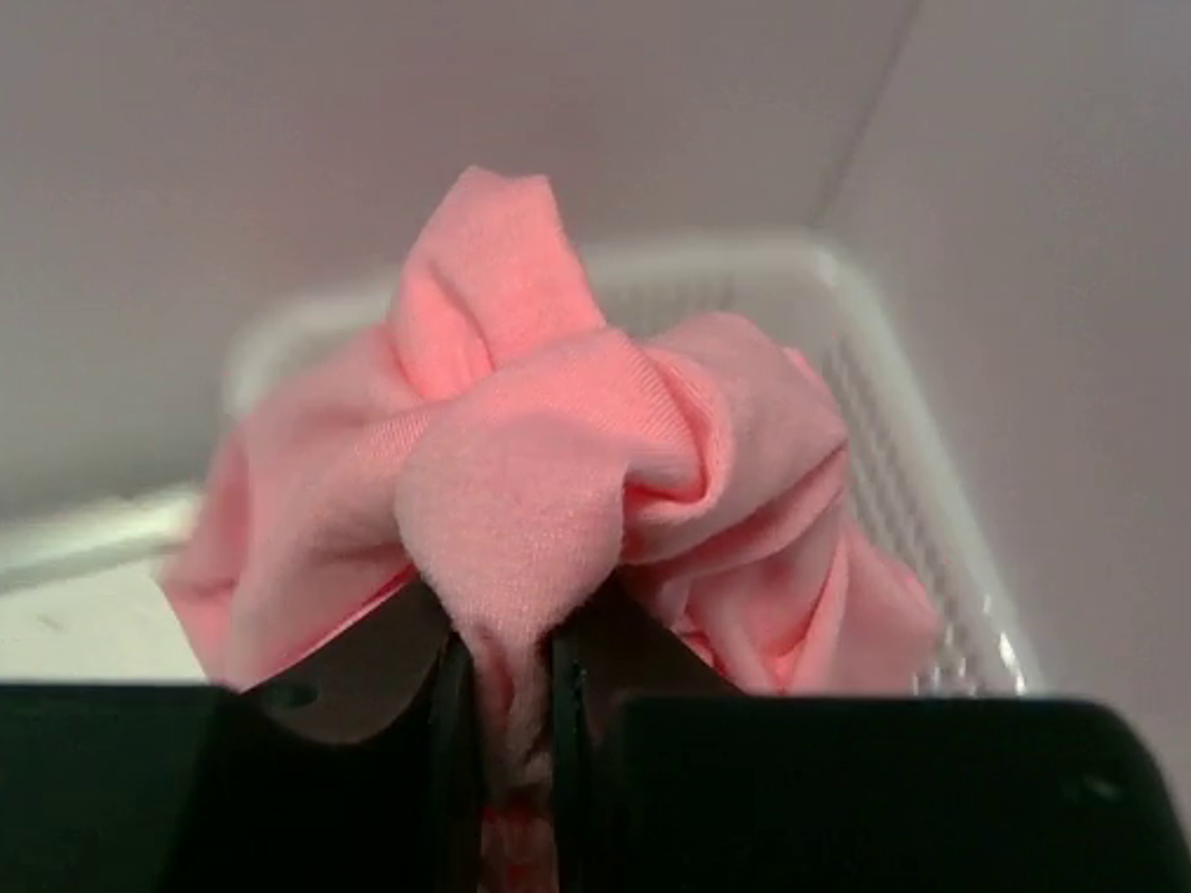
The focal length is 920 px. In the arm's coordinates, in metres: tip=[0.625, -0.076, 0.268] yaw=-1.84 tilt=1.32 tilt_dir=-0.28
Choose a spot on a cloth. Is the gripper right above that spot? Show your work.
Cloth: pixel (503, 450)
Spot straight below the gripper: (530, 530)
Offset right in the image ≈ -0.002 m
Offset up in the image ≈ -0.007 m, after correcting for the viewing angle (in raw pixels, the point is above the landing spot)
Image right, in the arm's axes = (cos(yaw), sin(yaw)) = (cos(-1.84), sin(-1.84)) = (-0.266, -0.964)
Image up, in the arm's axes = (-sin(yaw), cos(yaw)) = (0.964, -0.266)
Move = offset right × image right + offset up × image up = -0.002 × (-0.266, -0.964) + (-0.007) × (0.964, -0.266) = (-0.006, 0.004) m
Target = tip + move = (0.625, -0.076) + (-0.006, 0.004) = (0.619, -0.072) m
Distance to move = √((-0.006)² + 0.004²) = 0.007 m
Lined up (within 0.02 m)? 0.007 < 0.02, so yes
